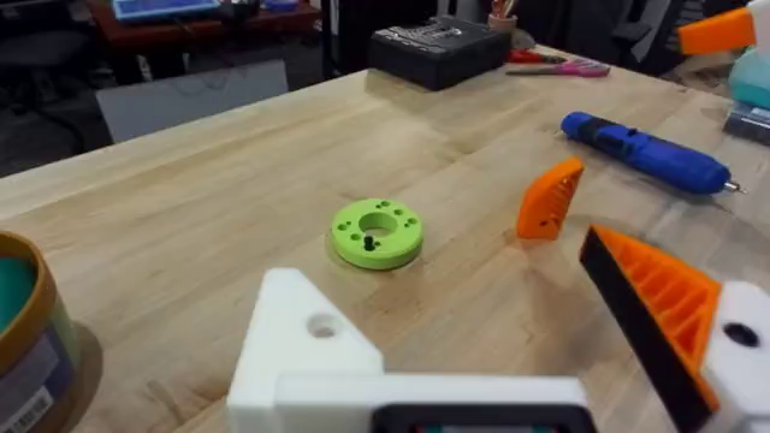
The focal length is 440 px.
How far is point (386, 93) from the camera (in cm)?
73.1
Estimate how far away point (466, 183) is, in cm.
52.8
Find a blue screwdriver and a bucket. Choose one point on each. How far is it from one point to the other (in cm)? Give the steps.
Blue screwdriver: pixel (645, 152), depth ≈ 54.3 cm
Bucket: pixel (24, 325), depth ≈ 23.2 cm
Difference across the image ≈ 53.5 cm
Depth difference = 54.3 - 23.2 = 31.1 cm
Straight-line distance = √(difference across the image² + depth difference²) = √(53.5² + 31.1²) = 61.9 cm
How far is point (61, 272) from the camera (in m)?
0.39
